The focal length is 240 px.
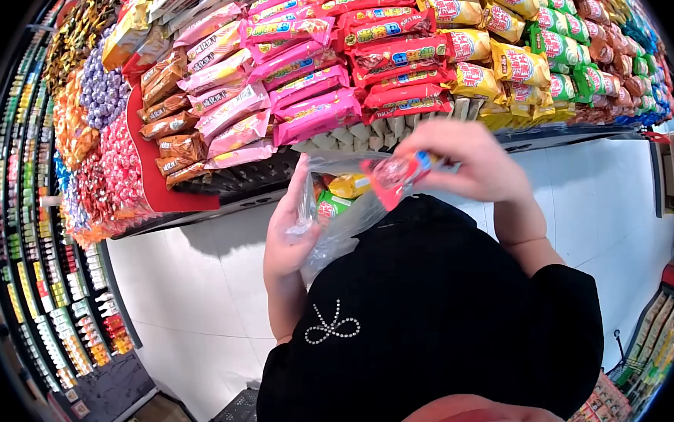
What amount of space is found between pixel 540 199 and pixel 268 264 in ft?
5.994

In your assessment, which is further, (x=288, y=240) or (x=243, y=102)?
(x=243, y=102)

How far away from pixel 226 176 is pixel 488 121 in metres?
0.516

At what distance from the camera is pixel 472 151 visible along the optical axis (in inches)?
6.26

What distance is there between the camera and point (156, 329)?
65.28 inches

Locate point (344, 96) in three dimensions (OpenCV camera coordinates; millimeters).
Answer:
(9, -152, 290)

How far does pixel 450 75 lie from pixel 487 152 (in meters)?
0.173

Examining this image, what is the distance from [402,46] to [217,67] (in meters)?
0.253

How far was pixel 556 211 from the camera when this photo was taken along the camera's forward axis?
1.140m

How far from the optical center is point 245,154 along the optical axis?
34.5 centimetres

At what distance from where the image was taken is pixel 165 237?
5.693ft

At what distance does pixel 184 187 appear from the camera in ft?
1.347

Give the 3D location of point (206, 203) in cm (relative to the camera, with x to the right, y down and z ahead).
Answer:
(-31.6, -1.7, 51.0)

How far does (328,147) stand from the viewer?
39.3 cm

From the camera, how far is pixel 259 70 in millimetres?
255

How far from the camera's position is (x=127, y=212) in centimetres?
49.9

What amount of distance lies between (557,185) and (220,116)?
1926mm

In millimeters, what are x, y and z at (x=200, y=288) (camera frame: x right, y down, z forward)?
(-1129, 636, 1657)

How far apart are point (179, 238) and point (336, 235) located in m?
1.956
